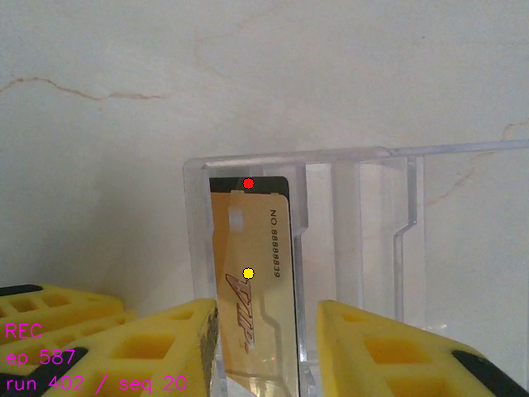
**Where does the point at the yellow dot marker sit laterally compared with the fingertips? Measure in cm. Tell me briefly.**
My estimate is 0.7 cm left.

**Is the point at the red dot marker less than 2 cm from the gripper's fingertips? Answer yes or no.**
No.

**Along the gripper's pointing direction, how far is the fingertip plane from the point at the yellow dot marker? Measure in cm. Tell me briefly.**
It's 2.9 cm.

